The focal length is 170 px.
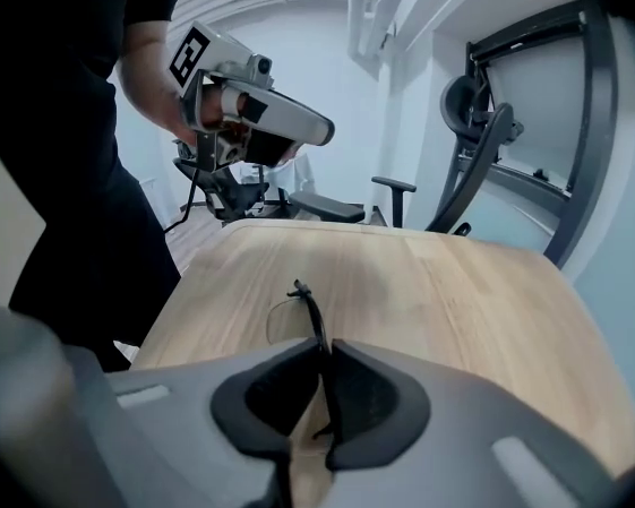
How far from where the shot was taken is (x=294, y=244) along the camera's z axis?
27.0 cm

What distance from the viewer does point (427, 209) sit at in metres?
1.253

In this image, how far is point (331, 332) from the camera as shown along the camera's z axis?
149 millimetres

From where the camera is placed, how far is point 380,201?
86.77 inches

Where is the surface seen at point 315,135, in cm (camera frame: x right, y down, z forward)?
(-0.3, -9.5, 12.1)

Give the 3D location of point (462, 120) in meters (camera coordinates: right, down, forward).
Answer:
(0.319, -0.301, 0.249)

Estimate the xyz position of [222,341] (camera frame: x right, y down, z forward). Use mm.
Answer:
(-89, 80, 138)

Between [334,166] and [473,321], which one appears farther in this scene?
[334,166]

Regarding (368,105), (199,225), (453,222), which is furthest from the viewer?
(199,225)

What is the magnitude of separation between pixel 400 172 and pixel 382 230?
1.507 metres

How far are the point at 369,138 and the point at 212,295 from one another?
2.349 meters

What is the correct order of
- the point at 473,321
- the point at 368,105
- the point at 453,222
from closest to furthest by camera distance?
1. the point at 473,321
2. the point at 453,222
3. the point at 368,105

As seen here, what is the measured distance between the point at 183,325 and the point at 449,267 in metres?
0.353

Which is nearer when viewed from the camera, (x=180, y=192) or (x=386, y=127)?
(x=386, y=127)

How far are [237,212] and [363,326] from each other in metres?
1.641

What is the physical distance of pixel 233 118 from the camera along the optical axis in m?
0.128

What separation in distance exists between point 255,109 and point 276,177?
81.39 inches

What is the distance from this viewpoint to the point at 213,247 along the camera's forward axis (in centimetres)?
26.8

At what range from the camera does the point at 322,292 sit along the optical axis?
18.9cm

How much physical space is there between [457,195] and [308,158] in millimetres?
2206

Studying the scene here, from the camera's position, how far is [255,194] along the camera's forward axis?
1.637m

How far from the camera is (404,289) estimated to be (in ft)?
0.618

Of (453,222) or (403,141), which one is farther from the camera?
(403,141)
